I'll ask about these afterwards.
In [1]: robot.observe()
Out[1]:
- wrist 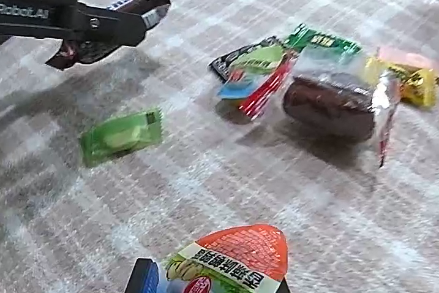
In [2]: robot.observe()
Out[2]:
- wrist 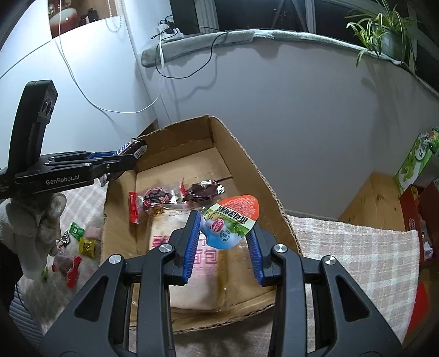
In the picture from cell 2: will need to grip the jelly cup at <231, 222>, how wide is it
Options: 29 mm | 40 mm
40 mm

